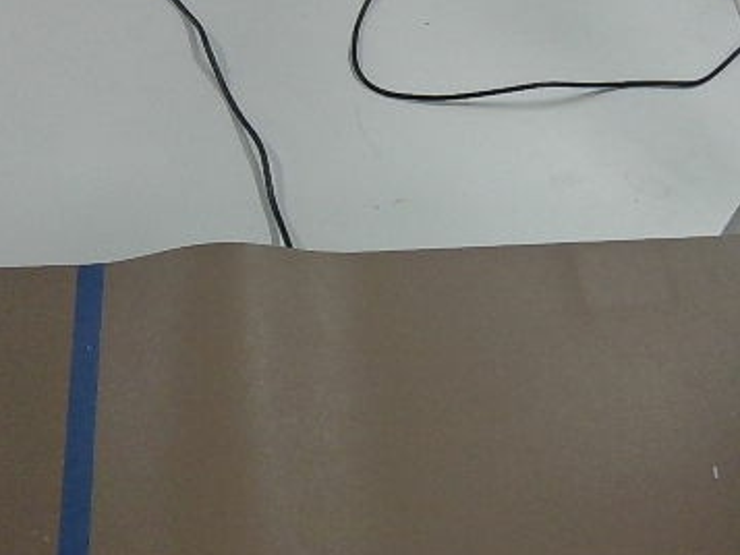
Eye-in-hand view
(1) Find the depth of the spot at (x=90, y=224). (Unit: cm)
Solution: 53.9 centimeters
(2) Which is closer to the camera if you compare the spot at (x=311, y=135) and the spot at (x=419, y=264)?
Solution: the spot at (x=419, y=264)
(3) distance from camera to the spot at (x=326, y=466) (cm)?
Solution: 36.3 centimeters
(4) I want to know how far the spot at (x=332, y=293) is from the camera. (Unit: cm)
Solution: 40.0 centimeters
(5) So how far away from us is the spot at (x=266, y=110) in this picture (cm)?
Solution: 58.7 centimeters
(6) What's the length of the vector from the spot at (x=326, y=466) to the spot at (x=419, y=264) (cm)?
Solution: 9.7 centimeters
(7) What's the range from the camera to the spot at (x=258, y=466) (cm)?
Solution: 36.1 centimeters
